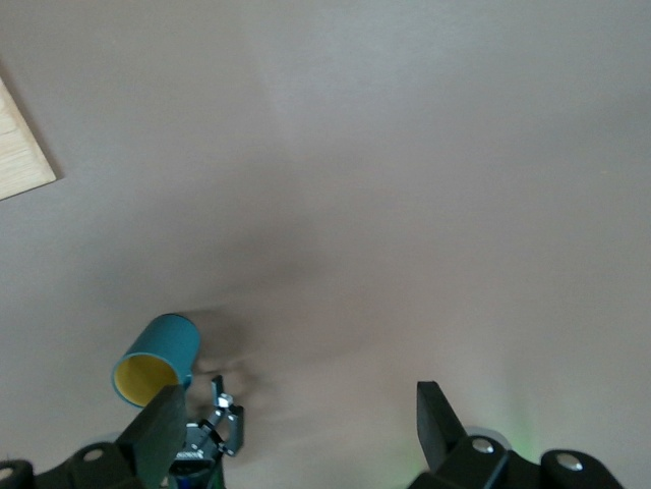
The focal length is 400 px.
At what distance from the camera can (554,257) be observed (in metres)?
0.530

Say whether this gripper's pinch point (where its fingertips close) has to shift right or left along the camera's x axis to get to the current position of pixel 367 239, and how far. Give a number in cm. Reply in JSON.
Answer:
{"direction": "right", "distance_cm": 6.2}

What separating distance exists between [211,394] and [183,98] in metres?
0.416

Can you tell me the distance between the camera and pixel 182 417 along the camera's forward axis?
14.8 cm

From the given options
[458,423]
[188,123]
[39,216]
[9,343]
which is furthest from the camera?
[9,343]

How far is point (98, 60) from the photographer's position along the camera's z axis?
436 millimetres

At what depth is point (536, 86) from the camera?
0.458m

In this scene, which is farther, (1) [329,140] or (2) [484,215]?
(2) [484,215]

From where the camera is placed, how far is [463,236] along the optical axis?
0.517 m

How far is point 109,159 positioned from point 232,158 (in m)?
0.149

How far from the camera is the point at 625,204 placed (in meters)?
0.509

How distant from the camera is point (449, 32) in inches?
17.19

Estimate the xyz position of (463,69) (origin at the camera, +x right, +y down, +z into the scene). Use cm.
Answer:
(15.6, -20.3, 45.0)

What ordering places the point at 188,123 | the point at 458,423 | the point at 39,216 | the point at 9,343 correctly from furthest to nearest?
the point at 9,343, the point at 39,216, the point at 188,123, the point at 458,423

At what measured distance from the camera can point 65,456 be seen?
61.5 centimetres

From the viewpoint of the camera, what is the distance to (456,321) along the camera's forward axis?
0.558 metres

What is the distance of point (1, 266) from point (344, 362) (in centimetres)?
47.9

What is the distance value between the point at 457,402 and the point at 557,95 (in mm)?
451

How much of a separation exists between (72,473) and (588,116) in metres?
0.573

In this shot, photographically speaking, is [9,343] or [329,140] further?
[9,343]

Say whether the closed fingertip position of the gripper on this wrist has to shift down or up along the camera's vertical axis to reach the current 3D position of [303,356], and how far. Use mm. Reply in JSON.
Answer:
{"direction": "down", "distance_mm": 99}

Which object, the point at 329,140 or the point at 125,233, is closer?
the point at 329,140

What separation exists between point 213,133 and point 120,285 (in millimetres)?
242

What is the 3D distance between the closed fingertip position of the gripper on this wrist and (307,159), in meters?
0.355

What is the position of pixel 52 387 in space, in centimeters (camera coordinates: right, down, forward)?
(-40.6, 20.8, 57.3)

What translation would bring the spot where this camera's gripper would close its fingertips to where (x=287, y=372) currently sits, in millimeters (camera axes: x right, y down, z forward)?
(-49, 126, 414)

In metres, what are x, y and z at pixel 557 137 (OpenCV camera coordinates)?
(0.281, -0.133, 0.478)
